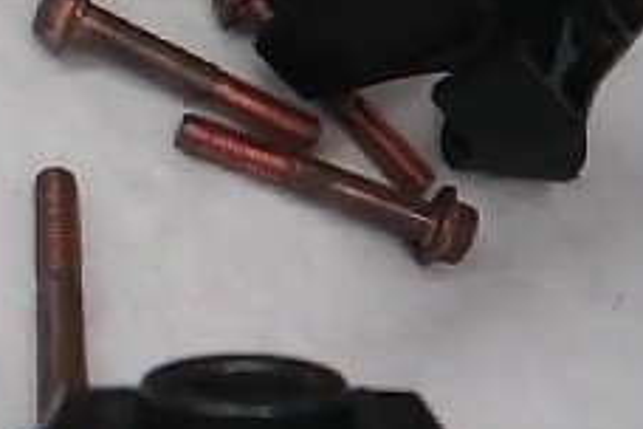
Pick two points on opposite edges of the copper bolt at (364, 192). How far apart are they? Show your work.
True span: about 7.1 cm
Opposite edges: (200, 116), (471, 241)
Span in the image = sqrt((471 - 200)^2 + (241 - 116)^2) = 298 px
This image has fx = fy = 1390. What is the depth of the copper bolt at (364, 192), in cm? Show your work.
Distance = focal length * true span / span in the image = 1390 * 7.1 / 298 = 33.1 cm
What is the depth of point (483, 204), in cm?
35.2
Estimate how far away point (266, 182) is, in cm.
32.9
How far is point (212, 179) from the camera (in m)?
0.323
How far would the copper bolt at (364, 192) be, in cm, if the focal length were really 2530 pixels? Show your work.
Distance = focal length * true span / span in the image = 2530 * 7.1 / 298 = 60.3 cm
